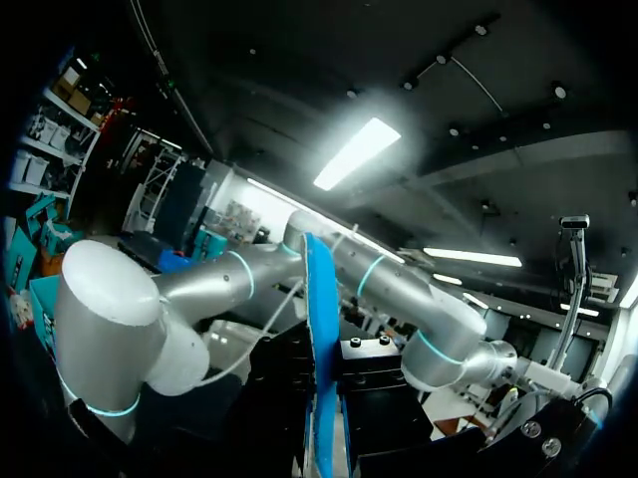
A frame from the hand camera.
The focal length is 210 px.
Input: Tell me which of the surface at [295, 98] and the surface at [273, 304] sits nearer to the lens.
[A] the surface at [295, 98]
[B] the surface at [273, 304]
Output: B
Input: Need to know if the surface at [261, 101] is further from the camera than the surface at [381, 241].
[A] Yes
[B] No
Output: B
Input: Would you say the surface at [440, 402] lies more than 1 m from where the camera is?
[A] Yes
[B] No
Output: A
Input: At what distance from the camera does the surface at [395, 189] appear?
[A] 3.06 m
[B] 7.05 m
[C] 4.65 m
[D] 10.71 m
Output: A
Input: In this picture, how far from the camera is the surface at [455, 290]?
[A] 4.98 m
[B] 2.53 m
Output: A
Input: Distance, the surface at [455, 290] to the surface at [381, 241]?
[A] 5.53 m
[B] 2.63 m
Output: B
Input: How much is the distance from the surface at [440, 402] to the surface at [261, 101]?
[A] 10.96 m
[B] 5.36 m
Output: B
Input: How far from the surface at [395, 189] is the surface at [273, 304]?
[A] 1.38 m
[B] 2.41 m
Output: B
